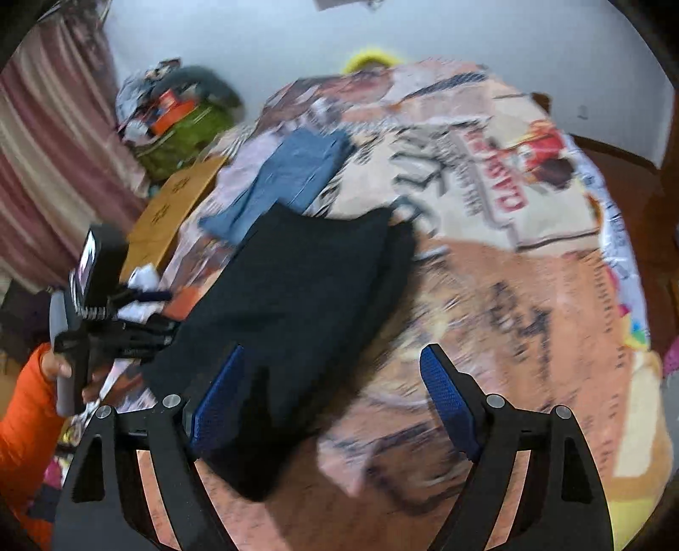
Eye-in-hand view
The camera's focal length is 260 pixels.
camera range to the spot at pixel column 532, row 342	17.7 cm
est. distance the spot at pixel column 219, row 248 to the spot at pixel column 488, row 115	56.6 cm
nearer item, the spot at pixel column 219, row 248 vs the spot at pixel column 148, row 355	the spot at pixel column 148, row 355
the spot at pixel column 368, row 101 ↔ the spot at pixel column 532, row 342 distance	59.7 cm
lens-to-spot at pixel column 368, row 101 distance	51.6 cm
